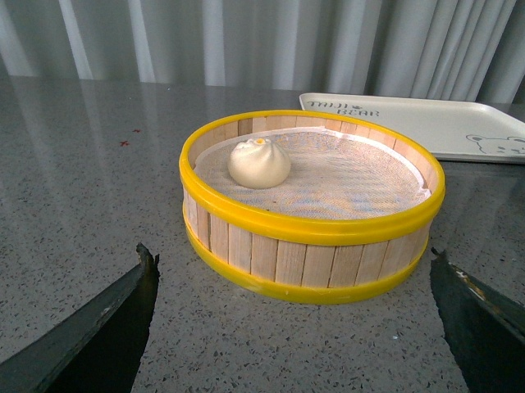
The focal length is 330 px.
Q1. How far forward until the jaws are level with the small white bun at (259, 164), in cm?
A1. approximately 18.7 centimeters

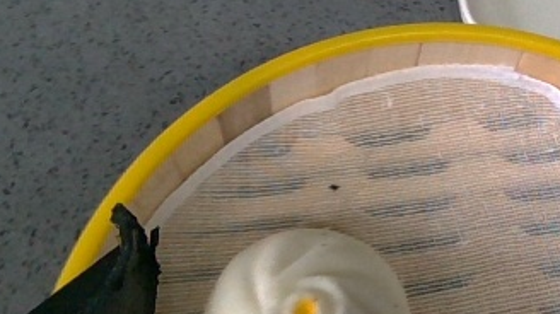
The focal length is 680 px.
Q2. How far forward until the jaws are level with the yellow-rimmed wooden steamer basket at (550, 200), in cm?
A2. approximately 10.9 centimeters

